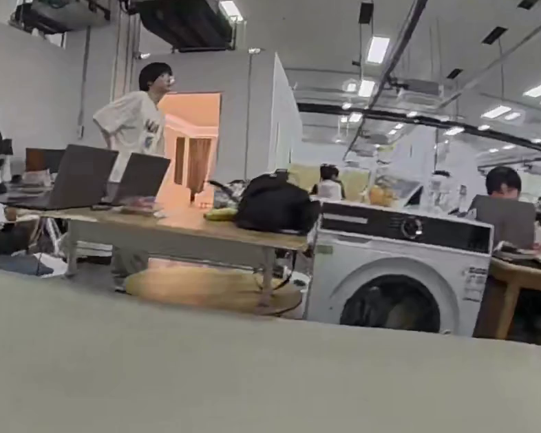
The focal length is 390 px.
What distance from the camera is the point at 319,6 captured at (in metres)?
7.442

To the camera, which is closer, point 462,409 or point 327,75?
point 462,409

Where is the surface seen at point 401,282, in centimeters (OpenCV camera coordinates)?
(42.8, 19.7, 122.4)

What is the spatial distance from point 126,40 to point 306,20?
3.870 metres

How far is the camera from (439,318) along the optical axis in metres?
1.211

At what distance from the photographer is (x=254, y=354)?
2.198ft

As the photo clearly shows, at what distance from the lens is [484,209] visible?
1618mm

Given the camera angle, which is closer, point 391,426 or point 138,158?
point 391,426

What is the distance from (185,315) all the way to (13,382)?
0.457m

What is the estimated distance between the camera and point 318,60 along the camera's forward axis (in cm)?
792.7

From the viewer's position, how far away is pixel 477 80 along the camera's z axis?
25.051 ft

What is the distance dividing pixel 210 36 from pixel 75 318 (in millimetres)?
5715

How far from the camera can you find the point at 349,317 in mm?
1259

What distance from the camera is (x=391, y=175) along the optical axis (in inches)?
56.37

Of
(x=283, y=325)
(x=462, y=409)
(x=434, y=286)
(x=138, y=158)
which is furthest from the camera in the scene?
(x=138, y=158)

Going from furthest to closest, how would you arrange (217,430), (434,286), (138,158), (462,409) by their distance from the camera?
(138,158)
(434,286)
(462,409)
(217,430)

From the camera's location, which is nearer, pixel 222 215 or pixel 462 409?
pixel 462 409

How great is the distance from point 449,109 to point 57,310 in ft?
28.475

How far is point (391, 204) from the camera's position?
1.341 metres

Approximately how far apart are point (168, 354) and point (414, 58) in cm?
862.9

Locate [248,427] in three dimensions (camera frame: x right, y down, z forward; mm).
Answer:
(-19, 254, 429)

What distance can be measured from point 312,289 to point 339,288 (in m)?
0.086

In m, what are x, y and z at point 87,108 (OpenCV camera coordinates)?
(-2.770, -1.803, 5.609)
